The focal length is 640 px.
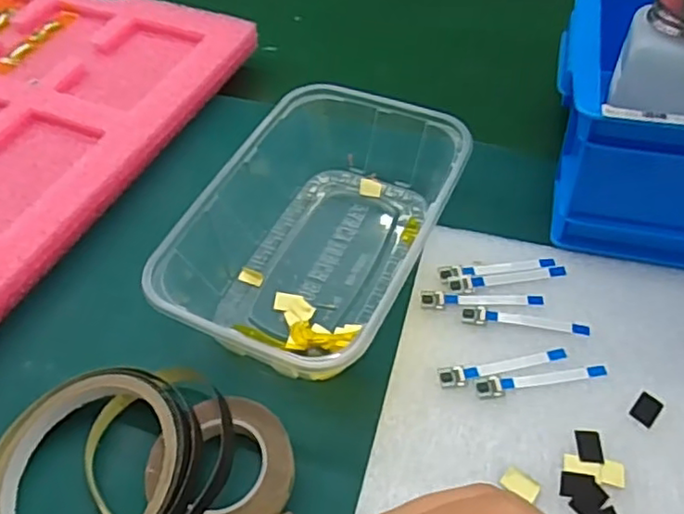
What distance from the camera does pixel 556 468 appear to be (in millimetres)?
265

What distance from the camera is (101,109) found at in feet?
1.405

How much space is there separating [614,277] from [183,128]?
291mm

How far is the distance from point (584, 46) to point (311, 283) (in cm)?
18.7

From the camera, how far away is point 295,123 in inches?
14.41

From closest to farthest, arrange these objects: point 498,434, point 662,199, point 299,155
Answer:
point 498,434 → point 662,199 → point 299,155

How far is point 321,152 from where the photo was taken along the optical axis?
1.267 feet

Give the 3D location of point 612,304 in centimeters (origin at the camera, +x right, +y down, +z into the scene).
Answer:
(13.3, 2.4, 31.5)

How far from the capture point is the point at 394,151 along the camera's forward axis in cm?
37.6

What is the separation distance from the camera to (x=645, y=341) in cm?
30.0

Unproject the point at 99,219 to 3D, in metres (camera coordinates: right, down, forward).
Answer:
(-0.149, -0.023, 0.392)

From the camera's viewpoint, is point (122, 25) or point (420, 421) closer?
point (420, 421)

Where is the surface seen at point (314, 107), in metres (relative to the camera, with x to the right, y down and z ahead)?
(-0.016, -0.086, 0.366)

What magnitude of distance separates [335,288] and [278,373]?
57 mm

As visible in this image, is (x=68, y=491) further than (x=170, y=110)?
No

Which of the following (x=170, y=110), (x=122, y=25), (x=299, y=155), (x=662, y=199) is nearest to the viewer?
(x=662, y=199)

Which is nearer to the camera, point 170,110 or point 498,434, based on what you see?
point 498,434

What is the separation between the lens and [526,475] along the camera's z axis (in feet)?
0.869

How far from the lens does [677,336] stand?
0.301 metres

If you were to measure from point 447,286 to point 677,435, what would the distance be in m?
0.121

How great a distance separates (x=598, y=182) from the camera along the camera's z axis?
30.9 centimetres

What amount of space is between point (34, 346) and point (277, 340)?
0.132m

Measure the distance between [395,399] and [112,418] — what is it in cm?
13.4
